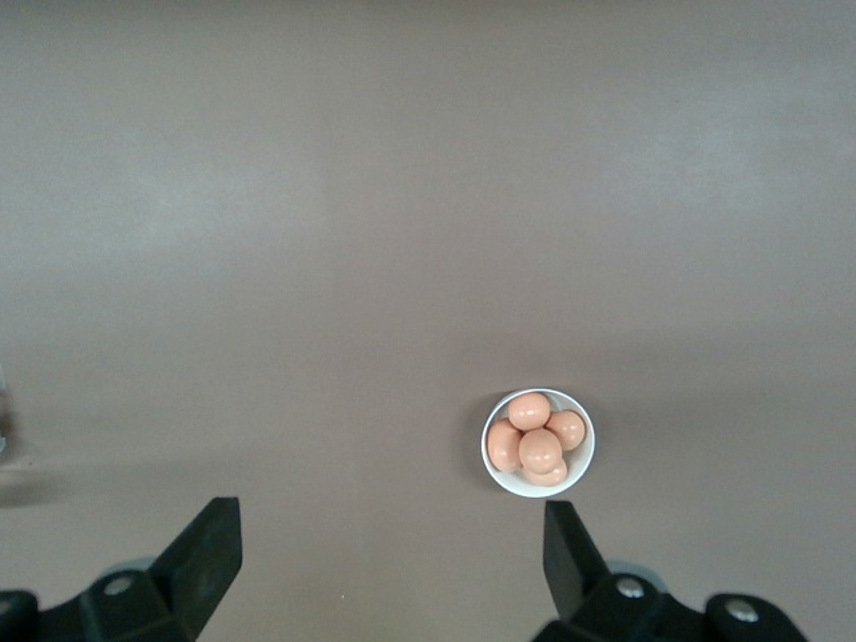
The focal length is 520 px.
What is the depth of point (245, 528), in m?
0.596
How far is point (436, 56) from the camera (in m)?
0.530
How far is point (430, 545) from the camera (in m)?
0.601
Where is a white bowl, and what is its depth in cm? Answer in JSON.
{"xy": [578, 458], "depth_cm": 55.0}
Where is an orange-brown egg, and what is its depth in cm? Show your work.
Pixel: (503, 438)
Edge pixels: (504, 420), (504, 471)
Apparent span = 471 - 420 = 51 px
Real span: about 5.2 cm
Distance from the camera = focal length * real span / apparent span = 520 * 5.2 / 51 = 53.0 cm
